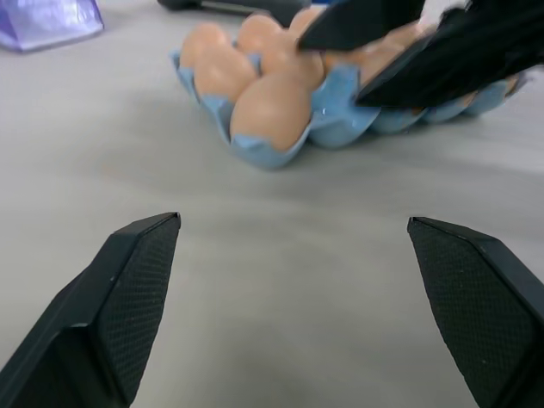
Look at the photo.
In the real scene, the carton at pixel (340, 109) and the spot at (503, 291) are separated by 168 millimetres, point to point.
As far as I can tell, the spot at (456, 241) is 80 millimetres from the camera.
From where the picture was taken, the carton at pixel (340, 109) is about 214 millimetres away.
